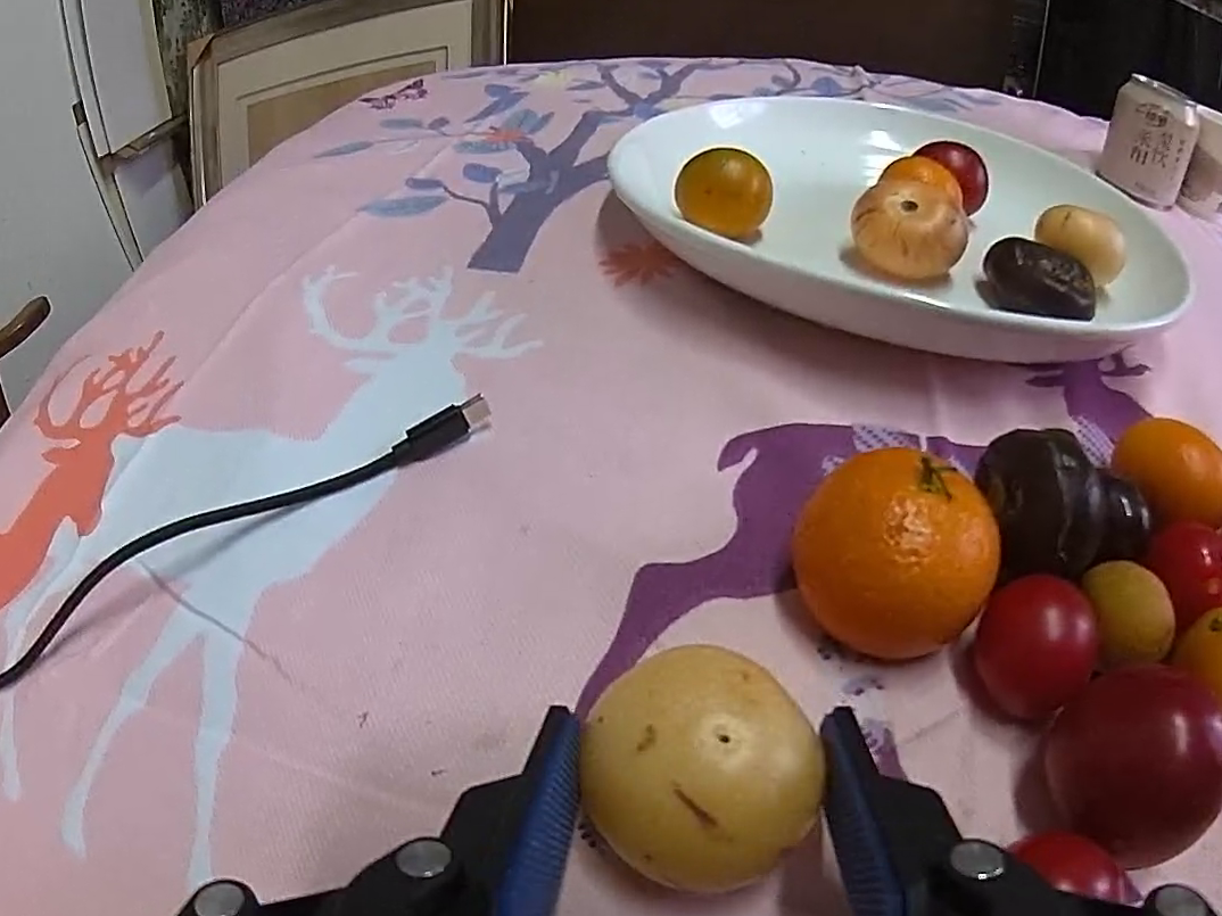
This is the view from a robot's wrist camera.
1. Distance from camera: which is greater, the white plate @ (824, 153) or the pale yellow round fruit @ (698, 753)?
white plate
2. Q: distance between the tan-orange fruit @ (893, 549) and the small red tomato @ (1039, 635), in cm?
3.6
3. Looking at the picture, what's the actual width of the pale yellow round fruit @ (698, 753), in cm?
3.9
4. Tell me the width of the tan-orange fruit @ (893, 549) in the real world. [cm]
4.2
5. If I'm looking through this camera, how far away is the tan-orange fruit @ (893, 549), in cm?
13.2
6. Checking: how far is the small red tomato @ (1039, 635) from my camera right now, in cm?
13.0
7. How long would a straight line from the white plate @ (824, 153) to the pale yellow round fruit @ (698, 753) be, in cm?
33.9
